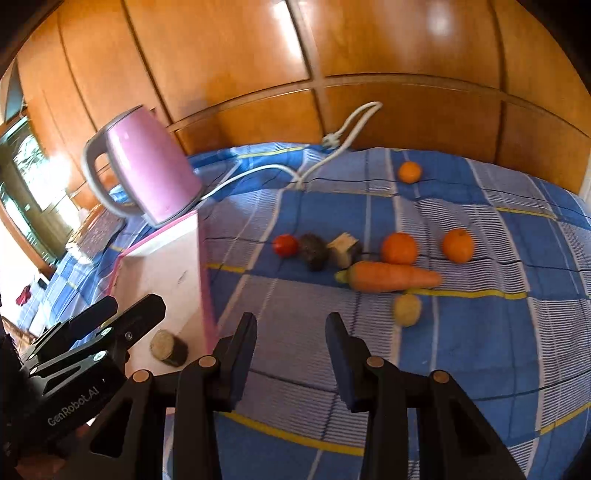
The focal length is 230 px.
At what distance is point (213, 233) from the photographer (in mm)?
330

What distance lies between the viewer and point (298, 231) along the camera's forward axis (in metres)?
0.29

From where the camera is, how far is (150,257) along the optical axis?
0.34 meters

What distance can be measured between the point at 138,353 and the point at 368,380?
0.885 ft

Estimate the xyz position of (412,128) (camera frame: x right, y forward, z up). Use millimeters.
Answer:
(232, 337, 247)

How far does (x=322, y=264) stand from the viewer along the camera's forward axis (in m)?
0.23

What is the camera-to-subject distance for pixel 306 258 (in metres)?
0.24

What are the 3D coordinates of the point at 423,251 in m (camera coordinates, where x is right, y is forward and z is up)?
(0.150, 0.226, 0.007)

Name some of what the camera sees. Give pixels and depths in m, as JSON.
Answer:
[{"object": "carrot", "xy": [392, 276], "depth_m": 0.194}, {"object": "tan chunk", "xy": [345, 249], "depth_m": 0.224}, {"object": "dark fruit", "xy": [314, 250], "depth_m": 0.228}, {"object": "small yellow fruit", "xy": [406, 309], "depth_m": 0.173}, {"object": "tomato", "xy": [285, 245], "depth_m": 0.255}]

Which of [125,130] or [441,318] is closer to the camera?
[441,318]

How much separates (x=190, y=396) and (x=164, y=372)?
18.8 centimetres

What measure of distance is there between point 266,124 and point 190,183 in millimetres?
201

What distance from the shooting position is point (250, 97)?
380 mm

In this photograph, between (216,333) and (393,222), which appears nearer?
(216,333)

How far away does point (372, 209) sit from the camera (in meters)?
0.28

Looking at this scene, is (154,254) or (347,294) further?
(154,254)

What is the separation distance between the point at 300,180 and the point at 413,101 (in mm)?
269

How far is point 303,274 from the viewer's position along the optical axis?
0.814 feet
